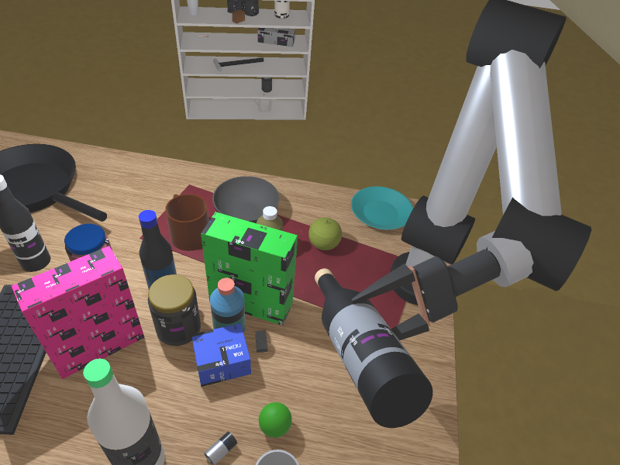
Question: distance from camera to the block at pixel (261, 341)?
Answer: About 965 millimeters from the camera.

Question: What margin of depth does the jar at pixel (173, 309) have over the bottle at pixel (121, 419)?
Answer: Approximately 230 millimeters.

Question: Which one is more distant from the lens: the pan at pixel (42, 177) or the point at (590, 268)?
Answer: I think the point at (590, 268).

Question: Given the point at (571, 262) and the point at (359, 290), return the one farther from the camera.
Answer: The point at (359, 290) is farther.

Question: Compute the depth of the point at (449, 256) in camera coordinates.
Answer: Roughly 943 millimeters.

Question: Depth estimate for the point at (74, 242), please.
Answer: Roughly 994 millimeters from the viewpoint.

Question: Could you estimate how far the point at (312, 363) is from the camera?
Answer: The depth is 953 millimeters.

